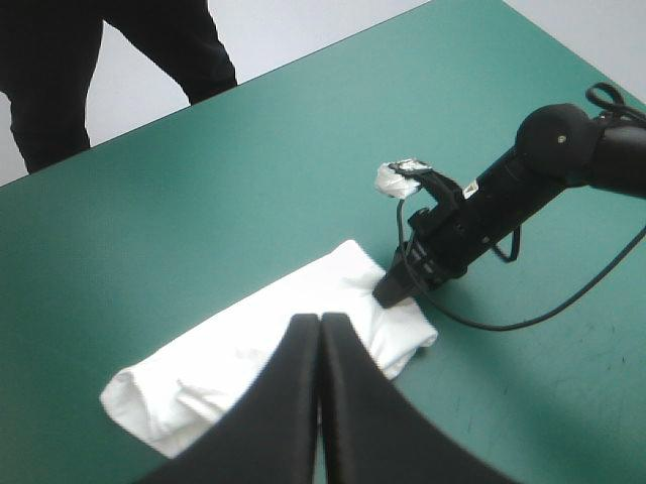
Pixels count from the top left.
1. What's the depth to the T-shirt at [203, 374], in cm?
Its depth is about 48 cm.
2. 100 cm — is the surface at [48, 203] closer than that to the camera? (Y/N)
Y.
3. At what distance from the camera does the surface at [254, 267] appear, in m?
Depth: 0.55 m.
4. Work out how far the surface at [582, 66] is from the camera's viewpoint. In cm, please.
Depth: 74 cm.
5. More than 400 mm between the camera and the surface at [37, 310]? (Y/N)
Y.
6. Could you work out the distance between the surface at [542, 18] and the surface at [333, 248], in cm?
approx 196 cm
